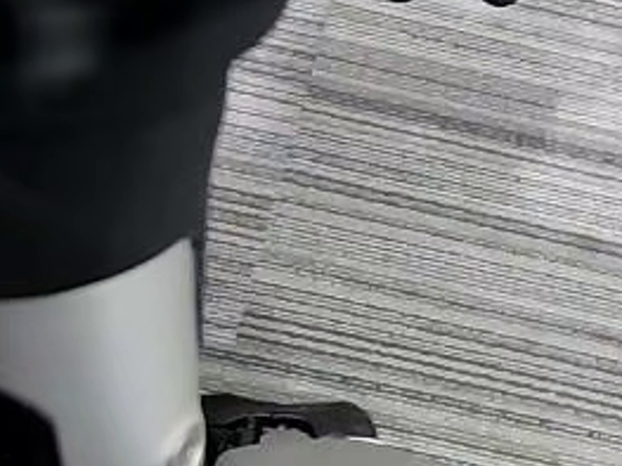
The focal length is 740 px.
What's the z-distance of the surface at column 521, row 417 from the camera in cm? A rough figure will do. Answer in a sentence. I'd say 52cm.
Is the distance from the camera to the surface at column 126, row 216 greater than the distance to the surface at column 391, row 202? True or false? false
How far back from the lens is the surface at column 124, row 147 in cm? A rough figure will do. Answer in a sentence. It's about 7cm away.
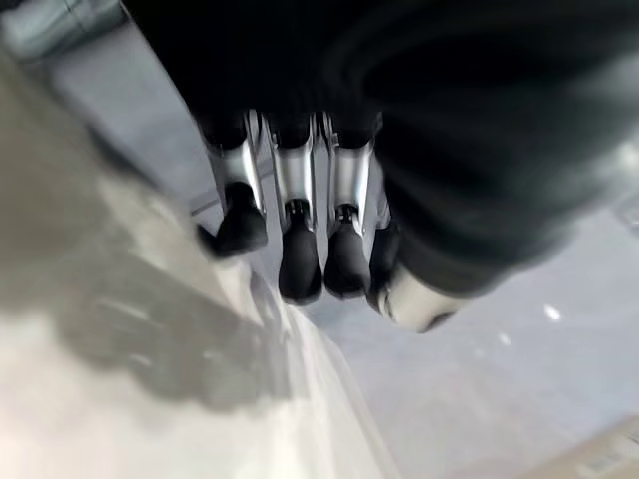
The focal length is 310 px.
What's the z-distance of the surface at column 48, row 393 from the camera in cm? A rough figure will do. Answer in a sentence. I'd say 8cm.
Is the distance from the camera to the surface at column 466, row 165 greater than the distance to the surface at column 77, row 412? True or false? false
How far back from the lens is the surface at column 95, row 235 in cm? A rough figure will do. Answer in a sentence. It's about 11cm away.
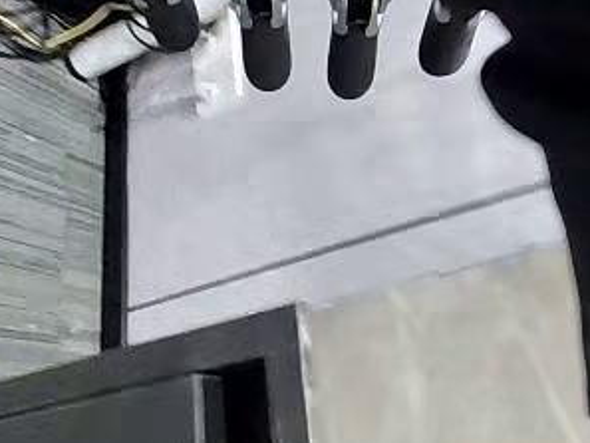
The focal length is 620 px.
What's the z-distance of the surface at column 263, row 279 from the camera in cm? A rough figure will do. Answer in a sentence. I'd say 82cm.
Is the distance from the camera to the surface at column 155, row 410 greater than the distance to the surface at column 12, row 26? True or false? false
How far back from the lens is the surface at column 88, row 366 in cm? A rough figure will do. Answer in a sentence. It's about 30cm away.
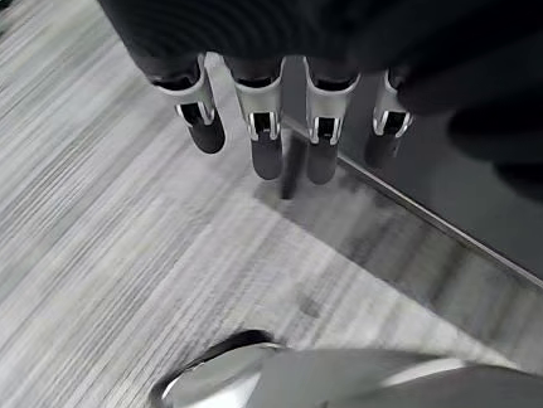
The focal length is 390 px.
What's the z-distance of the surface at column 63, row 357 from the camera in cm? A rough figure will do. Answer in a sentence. I'd say 60cm.
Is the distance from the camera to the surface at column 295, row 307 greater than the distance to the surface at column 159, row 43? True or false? true
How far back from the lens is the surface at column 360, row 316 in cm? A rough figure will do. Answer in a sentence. It's about 62cm away.
